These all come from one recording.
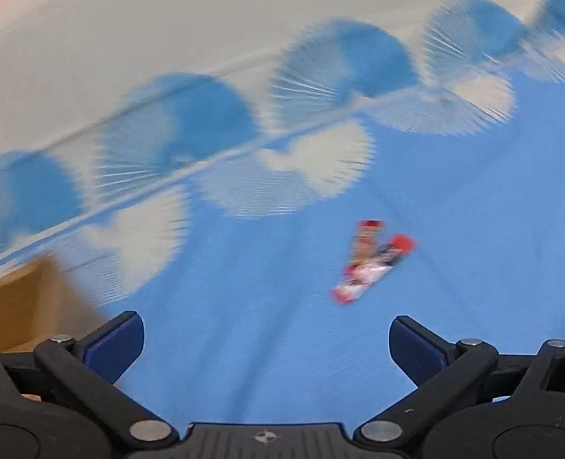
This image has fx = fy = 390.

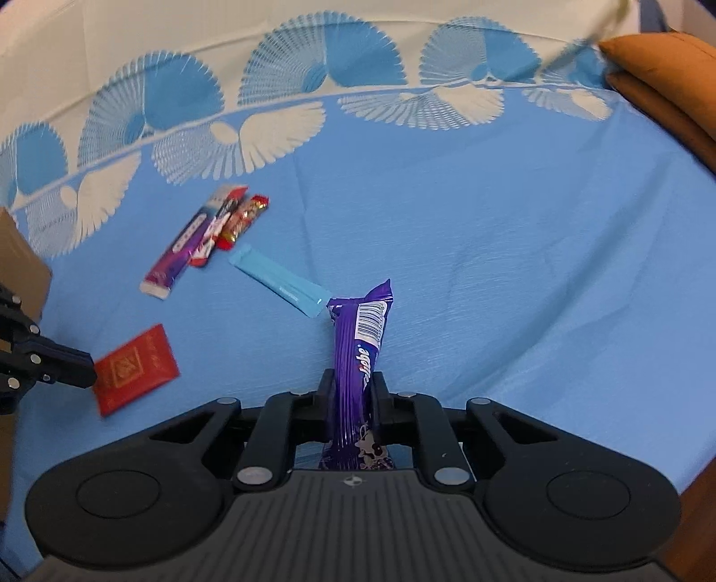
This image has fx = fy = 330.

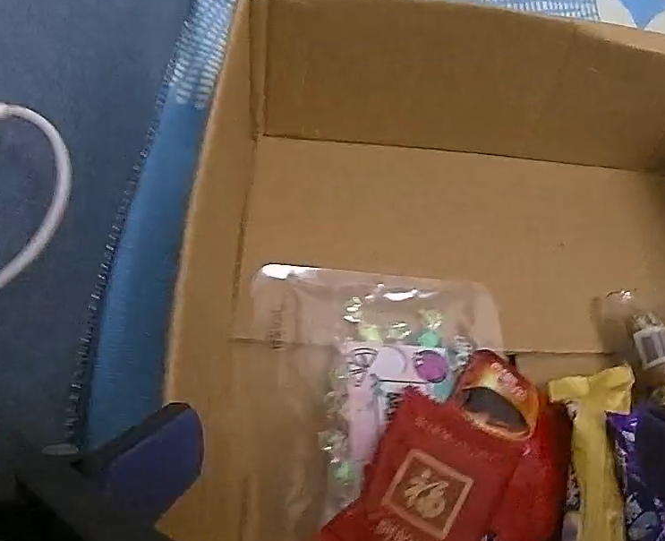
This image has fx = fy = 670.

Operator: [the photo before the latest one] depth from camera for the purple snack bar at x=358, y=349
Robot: 13.9 cm
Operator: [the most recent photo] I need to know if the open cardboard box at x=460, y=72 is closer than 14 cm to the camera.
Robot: nope
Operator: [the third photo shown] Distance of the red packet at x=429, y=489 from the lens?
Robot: 24.9 cm
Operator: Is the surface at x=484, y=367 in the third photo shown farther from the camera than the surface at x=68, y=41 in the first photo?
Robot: nope
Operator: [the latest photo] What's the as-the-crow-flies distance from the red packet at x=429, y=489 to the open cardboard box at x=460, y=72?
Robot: 21.5 cm
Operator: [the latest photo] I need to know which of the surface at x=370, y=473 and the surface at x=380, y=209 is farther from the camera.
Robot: the surface at x=380, y=209
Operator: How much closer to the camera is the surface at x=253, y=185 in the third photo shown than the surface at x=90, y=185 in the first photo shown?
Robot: 19.9 cm
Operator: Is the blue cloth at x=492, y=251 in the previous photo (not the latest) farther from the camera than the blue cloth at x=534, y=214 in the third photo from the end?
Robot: nope
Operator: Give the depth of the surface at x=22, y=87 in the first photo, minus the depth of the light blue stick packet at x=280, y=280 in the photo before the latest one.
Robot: 24.2 cm
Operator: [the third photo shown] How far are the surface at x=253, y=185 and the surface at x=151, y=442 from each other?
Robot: 25.4 cm
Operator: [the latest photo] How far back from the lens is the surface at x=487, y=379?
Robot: 29.5 cm
